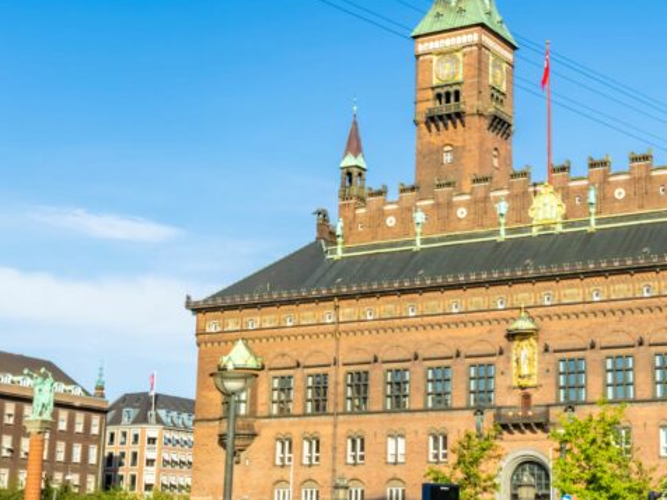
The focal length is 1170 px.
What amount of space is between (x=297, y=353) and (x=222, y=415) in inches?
241

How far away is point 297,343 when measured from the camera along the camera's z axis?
242 ft

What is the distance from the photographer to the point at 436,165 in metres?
78.3

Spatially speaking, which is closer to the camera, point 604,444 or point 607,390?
point 604,444

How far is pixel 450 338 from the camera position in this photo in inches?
2690

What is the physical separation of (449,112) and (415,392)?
19708 mm

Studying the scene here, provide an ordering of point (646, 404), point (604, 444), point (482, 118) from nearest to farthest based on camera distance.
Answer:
point (604, 444), point (646, 404), point (482, 118)

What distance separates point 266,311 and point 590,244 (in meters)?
21.5

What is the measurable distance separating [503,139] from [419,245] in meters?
11.2

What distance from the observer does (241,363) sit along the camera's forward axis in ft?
242

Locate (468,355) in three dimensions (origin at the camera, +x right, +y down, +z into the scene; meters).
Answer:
(7.81, 6.09, 67.61)

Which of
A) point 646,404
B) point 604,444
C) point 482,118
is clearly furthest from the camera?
point 482,118

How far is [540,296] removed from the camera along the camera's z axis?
6606cm

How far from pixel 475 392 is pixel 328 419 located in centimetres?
963

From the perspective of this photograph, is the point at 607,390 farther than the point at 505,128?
No

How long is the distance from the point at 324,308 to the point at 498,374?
1268 centimetres

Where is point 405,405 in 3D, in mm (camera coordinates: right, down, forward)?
(4269, 9210, 68982)

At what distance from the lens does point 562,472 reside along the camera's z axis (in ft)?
147

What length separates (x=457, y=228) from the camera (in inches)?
2918

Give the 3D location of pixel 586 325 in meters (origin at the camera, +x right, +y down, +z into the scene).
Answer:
(13.86, 4.17, 64.26)

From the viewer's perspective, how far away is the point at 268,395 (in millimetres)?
74404

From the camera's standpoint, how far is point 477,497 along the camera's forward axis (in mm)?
57994

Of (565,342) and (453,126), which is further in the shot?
(453,126)
